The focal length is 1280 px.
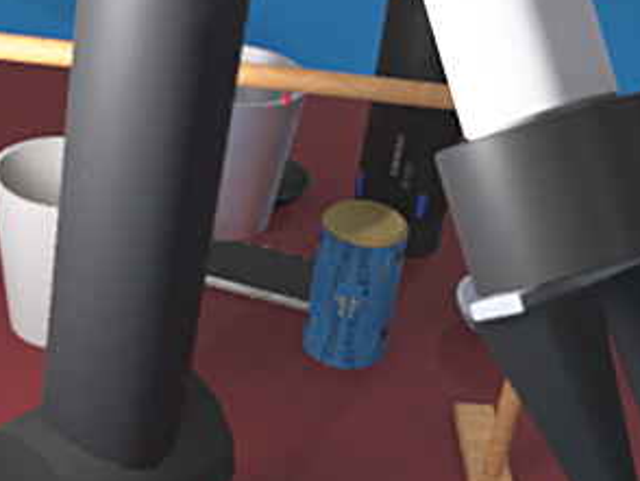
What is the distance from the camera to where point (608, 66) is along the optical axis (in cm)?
44.7

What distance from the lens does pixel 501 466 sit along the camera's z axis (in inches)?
35.39

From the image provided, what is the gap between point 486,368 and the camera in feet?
3.405

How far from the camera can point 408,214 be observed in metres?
1.141

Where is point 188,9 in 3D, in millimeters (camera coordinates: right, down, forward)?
(-52, -91, 508)

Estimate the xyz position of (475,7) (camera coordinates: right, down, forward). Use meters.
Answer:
(0.054, -0.081, 0.438)

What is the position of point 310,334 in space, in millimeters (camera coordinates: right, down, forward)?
(-7, 73, 1011)

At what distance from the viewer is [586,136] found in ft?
1.378

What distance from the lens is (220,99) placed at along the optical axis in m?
0.547

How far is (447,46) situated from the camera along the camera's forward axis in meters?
0.454

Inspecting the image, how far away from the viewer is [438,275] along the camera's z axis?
1.151 m

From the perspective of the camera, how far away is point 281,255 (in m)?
1.129
